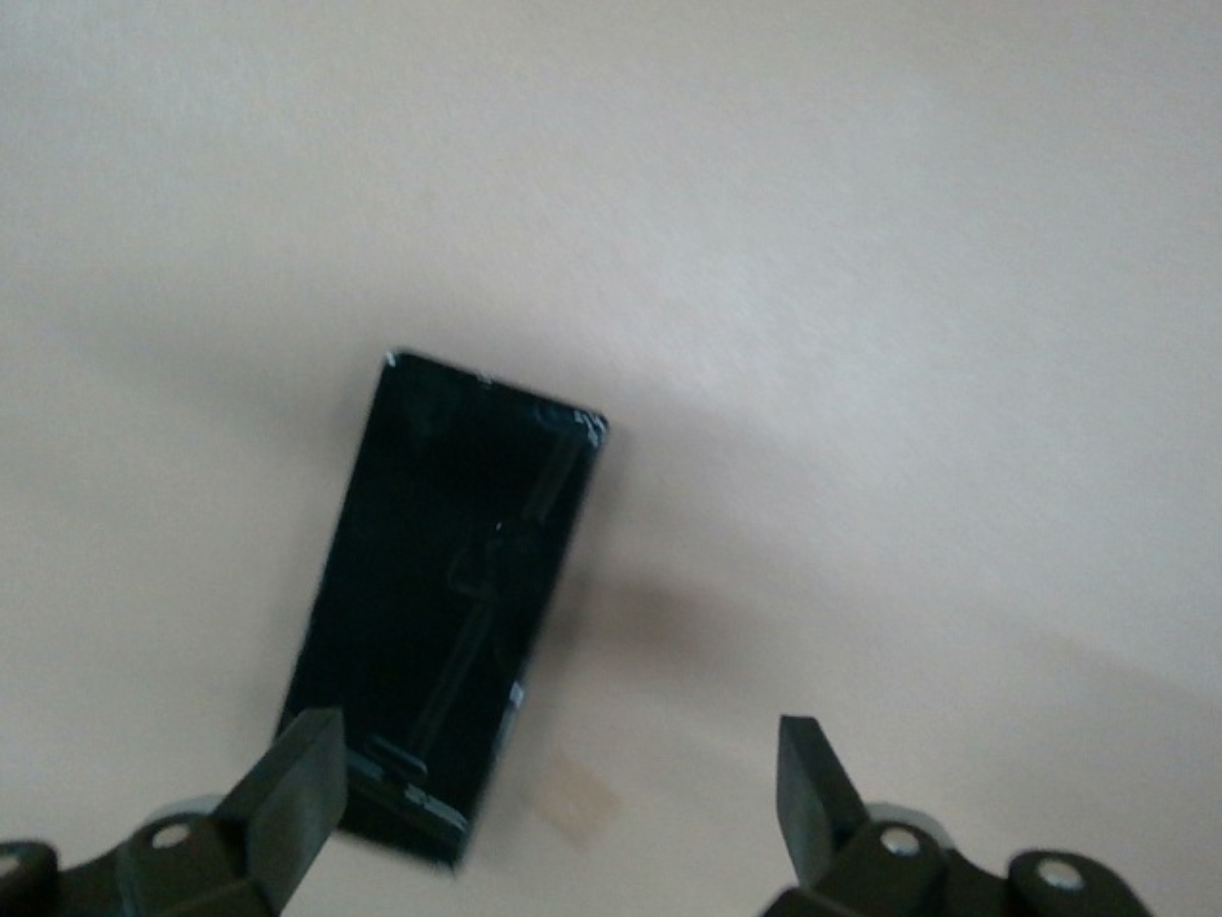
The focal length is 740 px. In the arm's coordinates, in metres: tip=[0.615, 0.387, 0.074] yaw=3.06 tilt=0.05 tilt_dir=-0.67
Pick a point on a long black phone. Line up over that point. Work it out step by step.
Long black phone: pixel (453, 593)
Going straight down, the gripper lands at: (590, 622)
Offset right in the picture ≈ -0.039 m
Offset up in the picture ≈ 0.016 m
Picture right, in the arm's axes = (cos(yaw), sin(yaw)) = (cos(3.06), sin(3.06)) = (-0.997, 0.082)
Picture up, in the arm's axes = (-sin(yaw), cos(yaw)) = (-0.082, -0.997)
Move = offset right × picture right + offset up × picture up = -0.039 × (-0.997, 0.082) + 0.016 × (-0.082, -0.997) = (0.038, -0.019) m
Goal = tip + move = (0.615, 0.387) + (0.038, -0.019) = (0.653, 0.368) m
Length of the move = √(0.038² + (-0.019)²) = 0.042 m
Already lined up (within 0.02 m)? 0.042 ≥ 0.02, so no
